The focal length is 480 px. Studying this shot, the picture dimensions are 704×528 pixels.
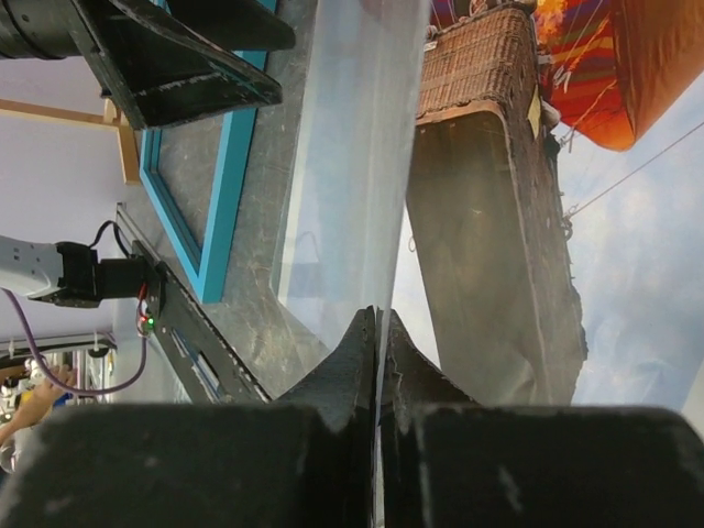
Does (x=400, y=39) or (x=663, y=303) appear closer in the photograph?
(x=663, y=303)

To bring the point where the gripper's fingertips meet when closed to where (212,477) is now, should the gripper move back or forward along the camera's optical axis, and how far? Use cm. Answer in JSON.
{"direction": "back", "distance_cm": 11.8}

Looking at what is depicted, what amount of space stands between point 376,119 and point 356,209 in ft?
0.18

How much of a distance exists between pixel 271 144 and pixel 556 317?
0.29 metres

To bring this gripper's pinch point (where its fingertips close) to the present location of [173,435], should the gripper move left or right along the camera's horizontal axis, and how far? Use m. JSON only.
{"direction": "left", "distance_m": 0.020}

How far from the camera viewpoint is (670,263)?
14.9 centimetres

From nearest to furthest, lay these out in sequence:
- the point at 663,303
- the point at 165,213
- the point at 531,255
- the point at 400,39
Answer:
the point at 663,303 < the point at 531,255 < the point at 400,39 < the point at 165,213

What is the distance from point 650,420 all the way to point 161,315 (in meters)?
0.74

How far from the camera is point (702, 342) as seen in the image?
14.1 cm

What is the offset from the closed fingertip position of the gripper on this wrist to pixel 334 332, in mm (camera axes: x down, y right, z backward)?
(28, -19, -167)

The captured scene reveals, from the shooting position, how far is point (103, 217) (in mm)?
1007

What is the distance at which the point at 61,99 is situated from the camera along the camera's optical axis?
87.1 cm

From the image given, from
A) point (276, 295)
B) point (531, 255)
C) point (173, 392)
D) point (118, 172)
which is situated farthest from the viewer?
point (118, 172)

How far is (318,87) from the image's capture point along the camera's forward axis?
0.33 m

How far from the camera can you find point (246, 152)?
1.436ft

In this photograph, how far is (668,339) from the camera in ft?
0.49

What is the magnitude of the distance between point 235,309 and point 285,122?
0.20 m

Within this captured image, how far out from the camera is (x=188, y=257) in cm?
54.2

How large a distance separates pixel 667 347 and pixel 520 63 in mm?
125

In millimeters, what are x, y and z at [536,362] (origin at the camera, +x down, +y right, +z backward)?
(41, 76, -191)

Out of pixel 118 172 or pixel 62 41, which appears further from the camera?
pixel 118 172

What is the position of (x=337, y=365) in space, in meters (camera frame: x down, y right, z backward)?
(0.021, -0.003, -0.096)

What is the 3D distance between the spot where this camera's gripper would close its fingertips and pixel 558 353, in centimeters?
8.3

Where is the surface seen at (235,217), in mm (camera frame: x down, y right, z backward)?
(-45, -111, -468)

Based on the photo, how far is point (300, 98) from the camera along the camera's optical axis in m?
0.36

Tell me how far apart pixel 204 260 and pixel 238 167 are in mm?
107

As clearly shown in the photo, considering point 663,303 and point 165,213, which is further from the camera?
point 165,213
